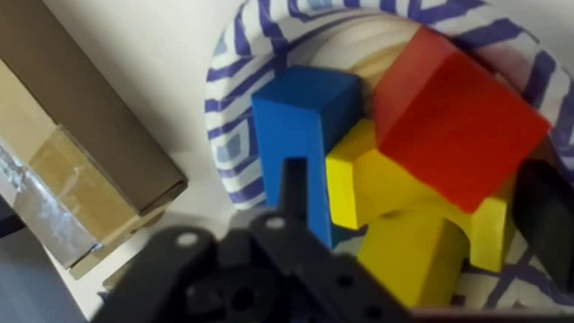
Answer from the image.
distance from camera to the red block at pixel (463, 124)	14 cm
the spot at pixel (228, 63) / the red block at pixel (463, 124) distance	9 cm
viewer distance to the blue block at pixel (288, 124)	18 cm
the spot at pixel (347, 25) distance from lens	19 cm
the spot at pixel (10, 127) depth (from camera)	27 cm
